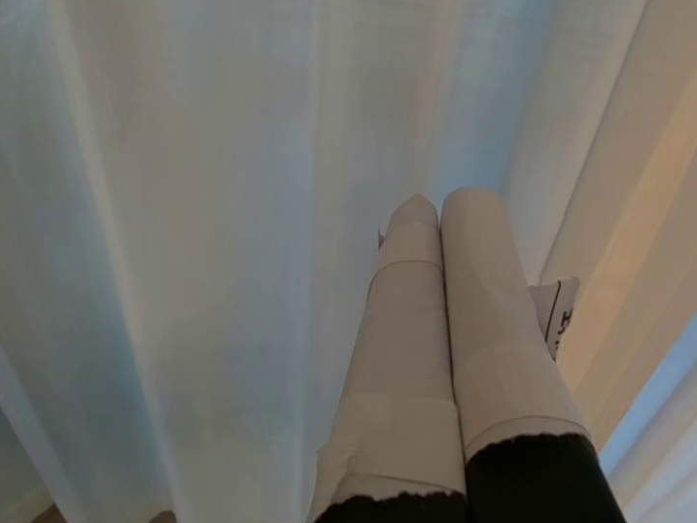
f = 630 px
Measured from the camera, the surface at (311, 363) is 73.8 cm away.
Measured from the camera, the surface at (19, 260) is 72.1 cm away.
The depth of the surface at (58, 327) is 80.1 cm.
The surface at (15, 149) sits 62.4 cm from the camera.
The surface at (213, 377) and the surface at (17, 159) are 32.3 cm apart.
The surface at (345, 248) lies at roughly 60.9 cm from the camera.
